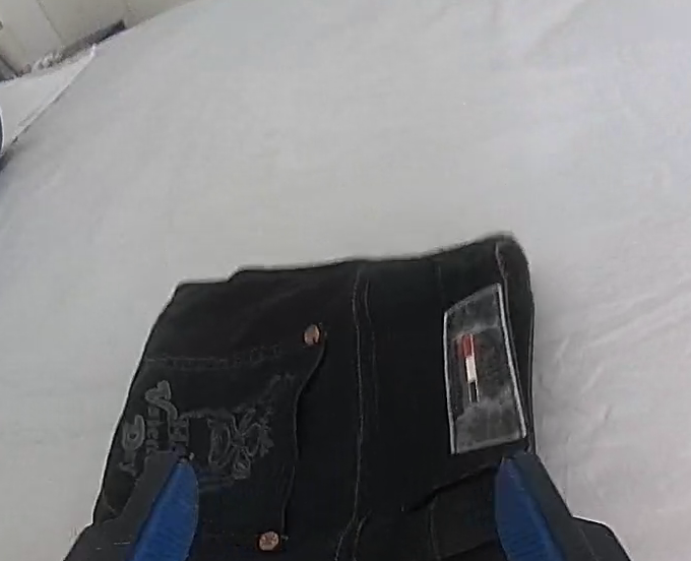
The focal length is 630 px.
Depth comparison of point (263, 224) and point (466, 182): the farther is point (263, 224).
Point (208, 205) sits 60.2 cm from the camera.
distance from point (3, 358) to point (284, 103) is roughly 42.7 cm
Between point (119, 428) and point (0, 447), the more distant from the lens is point (0, 447).
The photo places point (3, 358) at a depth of 57.7 cm.
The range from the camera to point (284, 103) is 71.6 cm.
